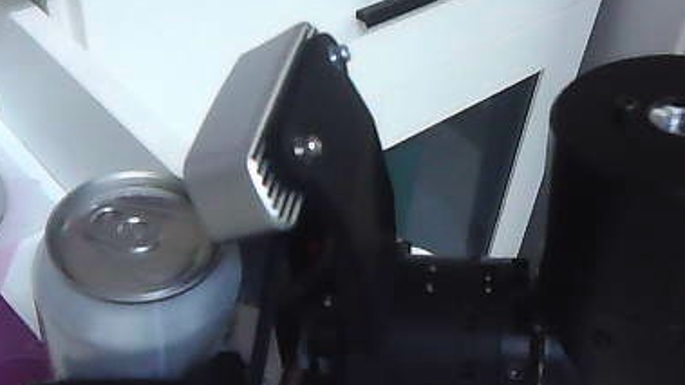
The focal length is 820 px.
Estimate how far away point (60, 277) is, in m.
0.250
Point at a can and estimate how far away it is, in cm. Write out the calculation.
Location: (136, 291)
Endpoints: (35, 275), (239, 275)
Size in pixels = 239 - 35 = 204 px
Physical size ~ 6.3 cm
Depth = focal length * physical size / size in pixels = 820 * 6.3 / 204 = 25.3 cm
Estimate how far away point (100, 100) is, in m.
0.427
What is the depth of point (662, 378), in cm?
22.4
